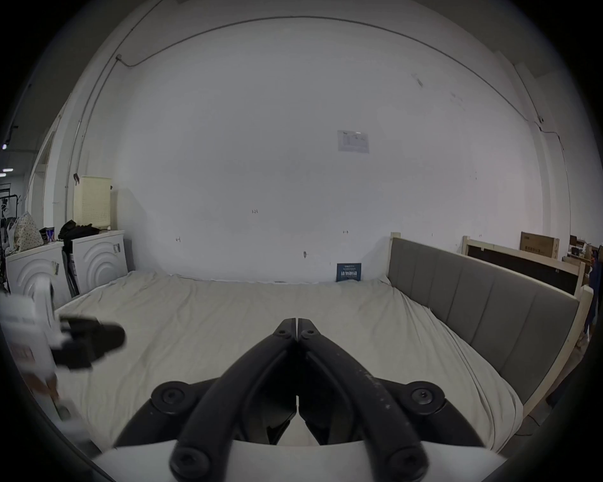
Which of the point at 175,364 or the point at 332,182 is the shorter distance from the camera?
Answer: The point at 175,364.
I'd like the distance from the camera to the point at 228,141. (in metres) Roughly is fine.
Answer: 1.10 m.
Say how far the point at 228,141 is from the point at 186,191. (in metres) Roughly is fine.
Answer: 0.48 m.
how far away is the point at 186,191 from the camera in this shot
(in metres) Roughly is fine.
Answer: 1.14 m.
How much distance lies between the point at 313,103 and the point at 211,274, point to point? (in metres) Roughly is fine.
Answer: 1.47 m.
Would you say the point at 178,176 lies more than 0.5 m from where the camera is?
Answer: Yes.
Distance, the point at 175,364 to the point at 332,182? (in metres) Roughly is fine.
Answer: 1.24 m.
Find the distance between the point at 313,103 and the camera. (in metres) Roughly is fine.
Answer: 1.06 m.
